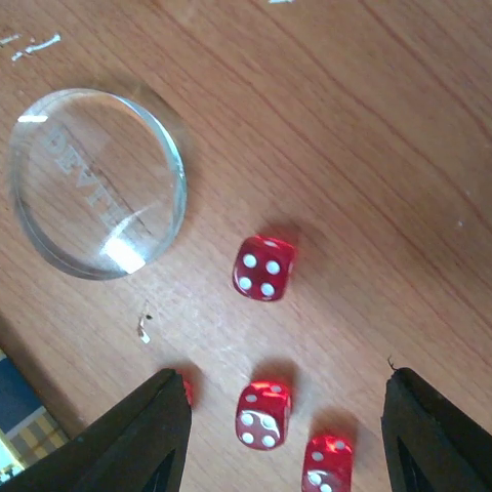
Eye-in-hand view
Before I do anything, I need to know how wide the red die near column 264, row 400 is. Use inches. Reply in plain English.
Roughly 0.7 in.

